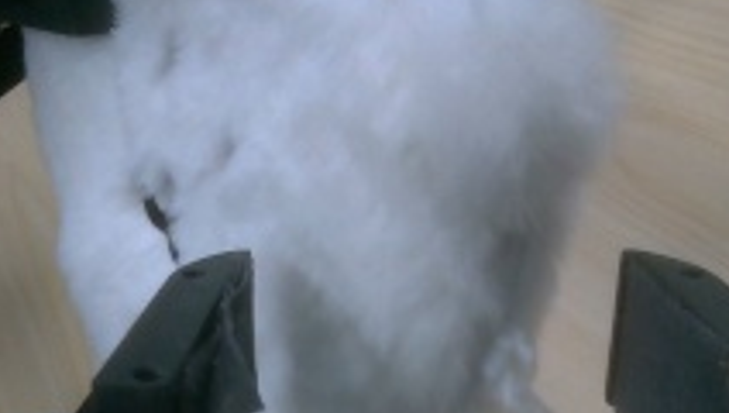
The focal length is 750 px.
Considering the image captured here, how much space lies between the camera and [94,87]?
167mm

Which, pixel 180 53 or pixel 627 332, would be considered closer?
pixel 627 332

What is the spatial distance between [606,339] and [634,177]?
62mm

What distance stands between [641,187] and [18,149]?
356mm

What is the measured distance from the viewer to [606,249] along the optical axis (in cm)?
23.4

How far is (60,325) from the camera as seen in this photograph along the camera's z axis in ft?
1.049

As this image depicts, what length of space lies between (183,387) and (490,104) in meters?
0.078

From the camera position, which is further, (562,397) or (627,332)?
(562,397)

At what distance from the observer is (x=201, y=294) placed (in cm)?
8.5

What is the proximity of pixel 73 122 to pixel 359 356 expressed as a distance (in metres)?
0.088

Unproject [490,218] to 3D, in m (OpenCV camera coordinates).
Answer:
(0.022, 0.002, 0.132)

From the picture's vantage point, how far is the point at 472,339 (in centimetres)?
13.3

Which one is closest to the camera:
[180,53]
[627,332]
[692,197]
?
[627,332]

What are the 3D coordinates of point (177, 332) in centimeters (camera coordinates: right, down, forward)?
(-1.9, 1.3, 7.6)

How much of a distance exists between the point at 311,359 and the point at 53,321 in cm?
22.6

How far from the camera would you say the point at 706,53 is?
272mm

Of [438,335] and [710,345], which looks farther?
[438,335]

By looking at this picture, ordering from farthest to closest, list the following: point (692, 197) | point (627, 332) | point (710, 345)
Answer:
point (692, 197)
point (627, 332)
point (710, 345)

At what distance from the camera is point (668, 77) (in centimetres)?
27.2

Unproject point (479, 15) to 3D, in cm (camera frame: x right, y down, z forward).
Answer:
(2.0, -3.2, 13.0)

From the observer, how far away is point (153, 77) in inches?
6.27

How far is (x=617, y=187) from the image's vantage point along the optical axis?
0.815 ft
